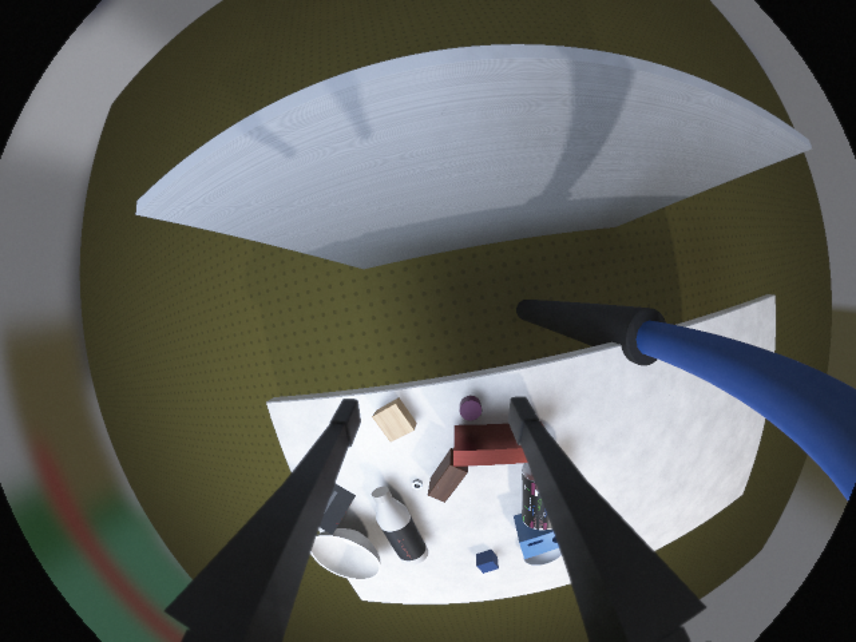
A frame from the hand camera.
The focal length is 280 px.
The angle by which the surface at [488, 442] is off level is 90°.
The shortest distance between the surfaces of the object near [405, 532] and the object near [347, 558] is 32 mm.
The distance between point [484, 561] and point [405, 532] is 179 mm.
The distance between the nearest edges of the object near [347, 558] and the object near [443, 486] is 171 mm.
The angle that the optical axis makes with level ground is 83°.
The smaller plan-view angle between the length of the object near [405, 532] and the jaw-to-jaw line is 73°.
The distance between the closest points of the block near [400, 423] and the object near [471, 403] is 68 mm.
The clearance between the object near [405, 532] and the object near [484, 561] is 97 mm.
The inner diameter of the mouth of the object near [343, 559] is 135 mm.
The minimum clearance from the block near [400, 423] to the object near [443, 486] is 66 mm.
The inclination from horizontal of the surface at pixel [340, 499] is 50°.
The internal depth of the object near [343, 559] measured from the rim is 61 mm.
